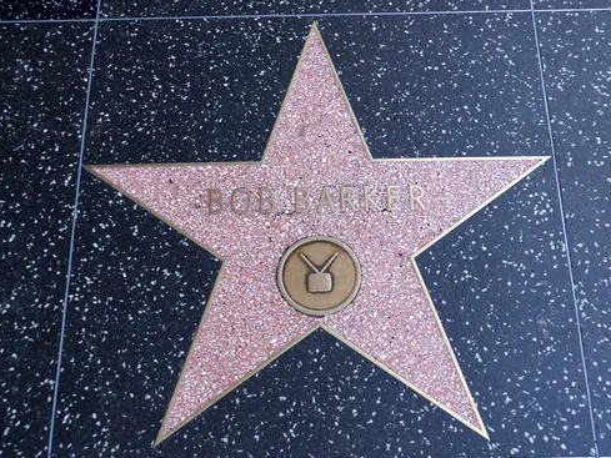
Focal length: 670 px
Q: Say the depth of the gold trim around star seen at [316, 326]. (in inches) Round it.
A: approx. 49 inches
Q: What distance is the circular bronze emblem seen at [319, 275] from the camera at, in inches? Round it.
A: approx. 49 inches
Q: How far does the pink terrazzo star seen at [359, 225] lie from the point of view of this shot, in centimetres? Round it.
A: approx. 128 centimetres
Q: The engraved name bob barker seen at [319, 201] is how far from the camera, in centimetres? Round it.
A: approx. 129 centimetres
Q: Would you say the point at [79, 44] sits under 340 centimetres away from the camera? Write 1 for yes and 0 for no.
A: 1
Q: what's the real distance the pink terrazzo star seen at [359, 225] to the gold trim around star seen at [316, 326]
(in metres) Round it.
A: approx. 0.21 metres
